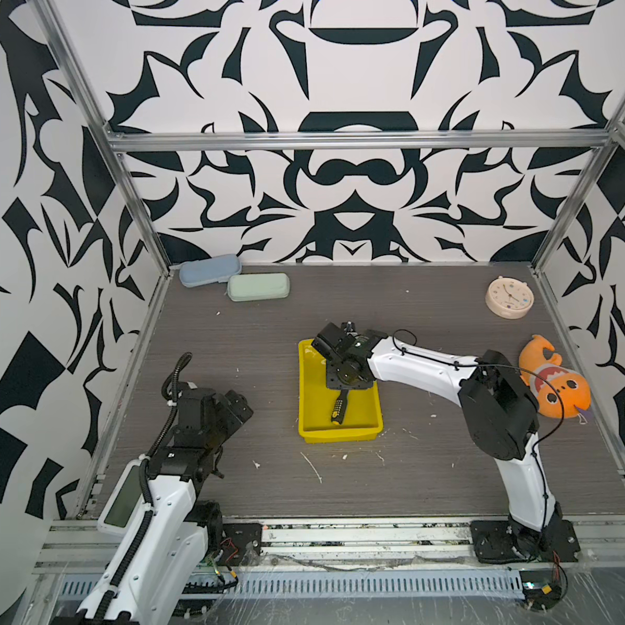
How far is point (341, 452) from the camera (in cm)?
86.9
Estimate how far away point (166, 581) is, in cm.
53.4
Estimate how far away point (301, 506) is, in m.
0.806
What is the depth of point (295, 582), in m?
0.718
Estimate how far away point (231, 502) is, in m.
0.813
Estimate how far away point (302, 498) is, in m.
0.810
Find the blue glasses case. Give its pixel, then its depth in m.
(191, 274), 1.181 m
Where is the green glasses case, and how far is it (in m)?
(263, 285), 1.145 m
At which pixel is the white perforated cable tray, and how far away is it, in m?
(388, 583), 0.718 m
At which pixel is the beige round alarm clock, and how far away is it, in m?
(508, 298), 1.122 m
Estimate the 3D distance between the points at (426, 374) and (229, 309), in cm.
70.6
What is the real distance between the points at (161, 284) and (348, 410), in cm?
74.5
